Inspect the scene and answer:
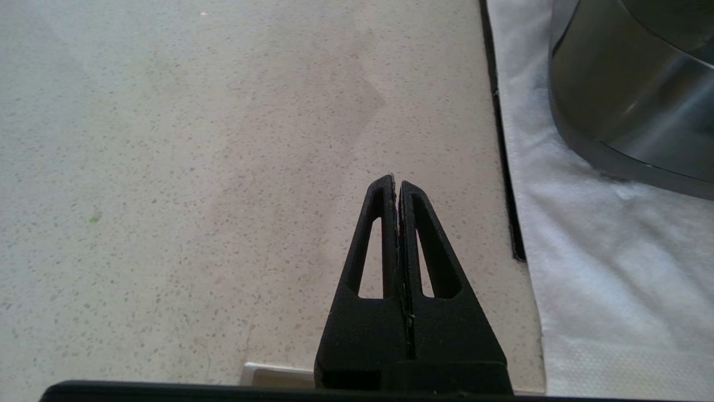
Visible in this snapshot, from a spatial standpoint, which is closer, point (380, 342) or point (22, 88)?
point (380, 342)

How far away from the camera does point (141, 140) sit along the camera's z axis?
36.3 cm

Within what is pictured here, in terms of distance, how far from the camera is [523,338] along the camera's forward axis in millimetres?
282

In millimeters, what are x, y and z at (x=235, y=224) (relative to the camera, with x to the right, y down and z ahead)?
(-107, 17, 319)

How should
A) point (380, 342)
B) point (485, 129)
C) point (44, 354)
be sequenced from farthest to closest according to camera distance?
1. point (485, 129)
2. point (44, 354)
3. point (380, 342)

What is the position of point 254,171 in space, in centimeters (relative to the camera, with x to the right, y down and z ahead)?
(-9.8, -3.2, 34.8)

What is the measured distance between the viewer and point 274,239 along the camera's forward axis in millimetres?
314

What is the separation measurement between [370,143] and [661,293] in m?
0.28

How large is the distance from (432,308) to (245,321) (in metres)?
0.23

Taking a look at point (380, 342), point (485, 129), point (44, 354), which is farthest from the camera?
point (485, 129)

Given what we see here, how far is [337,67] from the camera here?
43.0cm

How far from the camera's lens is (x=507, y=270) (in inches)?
12.16

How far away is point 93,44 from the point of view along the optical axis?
43.6 centimetres

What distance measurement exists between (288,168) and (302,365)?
177 millimetres

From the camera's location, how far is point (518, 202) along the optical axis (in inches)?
13.15

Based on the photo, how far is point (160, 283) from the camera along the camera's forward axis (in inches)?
11.50

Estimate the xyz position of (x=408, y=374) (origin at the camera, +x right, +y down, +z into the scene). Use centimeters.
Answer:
(0.9, 3.1, 6.7)

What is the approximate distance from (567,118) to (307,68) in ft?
0.92

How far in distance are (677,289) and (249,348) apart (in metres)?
0.35

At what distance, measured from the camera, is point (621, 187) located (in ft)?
1.11

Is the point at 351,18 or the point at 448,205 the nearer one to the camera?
the point at 448,205

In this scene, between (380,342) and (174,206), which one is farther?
(174,206)

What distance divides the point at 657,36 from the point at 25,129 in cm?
54.3
